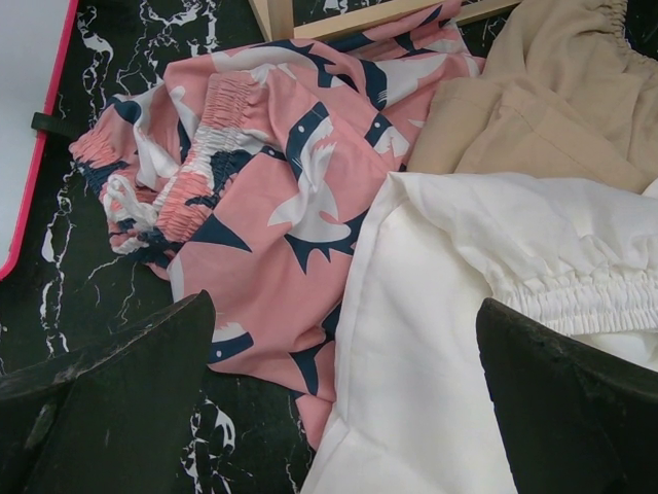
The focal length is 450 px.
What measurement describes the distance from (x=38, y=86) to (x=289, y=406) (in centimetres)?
30.7

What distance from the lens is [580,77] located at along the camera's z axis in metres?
0.346

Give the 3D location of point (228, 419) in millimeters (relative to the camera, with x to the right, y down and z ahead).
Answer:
(-70, 121, 315)

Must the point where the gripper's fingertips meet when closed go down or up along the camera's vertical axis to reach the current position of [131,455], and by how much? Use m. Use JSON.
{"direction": "down", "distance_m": 0.025}

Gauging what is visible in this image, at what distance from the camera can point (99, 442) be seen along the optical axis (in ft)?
0.275

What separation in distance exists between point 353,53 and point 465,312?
23.9 centimetres

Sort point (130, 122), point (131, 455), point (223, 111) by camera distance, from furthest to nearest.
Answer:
point (130, 122)
point (223, 111)
point (131, 455)

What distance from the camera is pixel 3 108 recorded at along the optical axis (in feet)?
1.080

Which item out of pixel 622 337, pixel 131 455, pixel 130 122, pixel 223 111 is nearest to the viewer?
pixel 131 455

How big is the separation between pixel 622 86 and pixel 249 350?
353 millimetres

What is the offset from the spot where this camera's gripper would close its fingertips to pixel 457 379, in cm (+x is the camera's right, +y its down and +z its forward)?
(6.8, 5.6, 9.9)

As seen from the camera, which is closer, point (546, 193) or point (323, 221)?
point (546, 193)

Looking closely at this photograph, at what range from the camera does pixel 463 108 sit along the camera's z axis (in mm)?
338

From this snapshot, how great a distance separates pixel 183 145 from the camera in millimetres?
325

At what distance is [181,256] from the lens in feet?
0.947

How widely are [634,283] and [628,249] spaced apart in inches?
0.83

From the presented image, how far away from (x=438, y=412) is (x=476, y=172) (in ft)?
0.538

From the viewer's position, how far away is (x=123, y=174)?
345 millimetres

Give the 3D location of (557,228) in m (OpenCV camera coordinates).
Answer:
(0.139, -0.011, 0.262)

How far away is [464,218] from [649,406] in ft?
0.682

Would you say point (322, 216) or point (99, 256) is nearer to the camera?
point (322, 216)

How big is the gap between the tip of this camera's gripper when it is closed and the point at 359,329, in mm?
131

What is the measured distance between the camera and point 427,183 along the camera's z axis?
27.0 centimetres

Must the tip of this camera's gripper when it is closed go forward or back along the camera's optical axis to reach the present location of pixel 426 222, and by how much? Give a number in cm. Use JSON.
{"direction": "forward", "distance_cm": 12.9}

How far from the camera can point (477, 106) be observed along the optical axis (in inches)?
13.13

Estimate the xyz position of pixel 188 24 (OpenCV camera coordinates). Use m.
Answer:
(-0.128, -0.204, 0.412)
